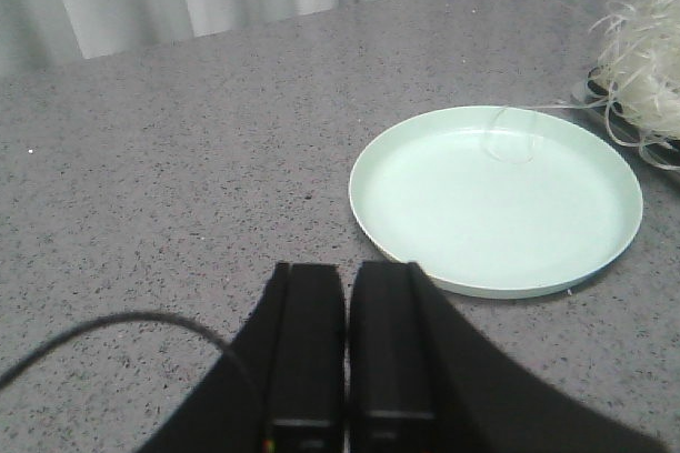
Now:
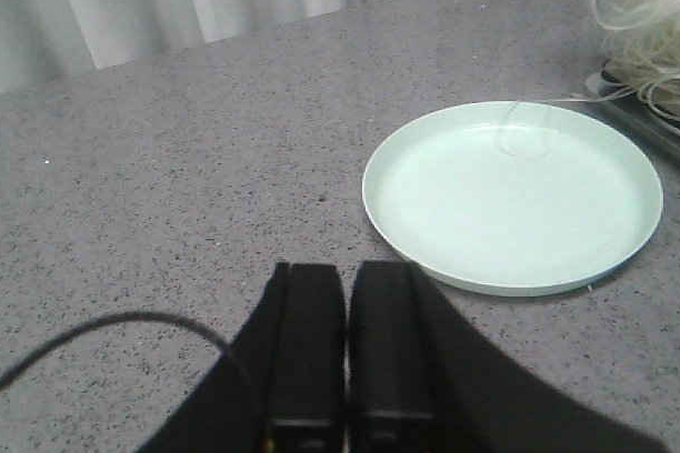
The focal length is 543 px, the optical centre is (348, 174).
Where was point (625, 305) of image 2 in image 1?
[603, 310]
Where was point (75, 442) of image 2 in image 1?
[51, 434]
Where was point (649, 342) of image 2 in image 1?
[625, 347]
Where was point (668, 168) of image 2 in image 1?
[648, 176]
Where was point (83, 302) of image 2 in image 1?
[64, 293]
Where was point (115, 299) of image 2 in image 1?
[96, 291]
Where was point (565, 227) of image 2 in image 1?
[547, 231]
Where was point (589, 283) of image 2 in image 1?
[568, 287]
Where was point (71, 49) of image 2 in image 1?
[59, 38]
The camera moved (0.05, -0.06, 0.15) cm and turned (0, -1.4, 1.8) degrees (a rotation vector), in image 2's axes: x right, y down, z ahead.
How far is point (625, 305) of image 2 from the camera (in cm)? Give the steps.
Match in image 1: (603, 310)
Lens distortion: small
Corrected for the turn = (603, 310) rotated by (0, 1.4, -1.8) degrees = (624, 303)
Disparity in y = 303 - 305 = -2 px, too small to triangulate
Depth by eye ≈ 29.3 cm
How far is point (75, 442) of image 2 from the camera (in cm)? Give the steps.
Match in image 1: (51, 434)
Lens distortion: small
Corrected for the turn = (51, 434) rotated by (0, 1.4, -1.8) degrees = (76, 440)
Disparity in y = 440 - 442 = -2 px, too small to triangulate
Depth by eye ≈ 27.2 cm
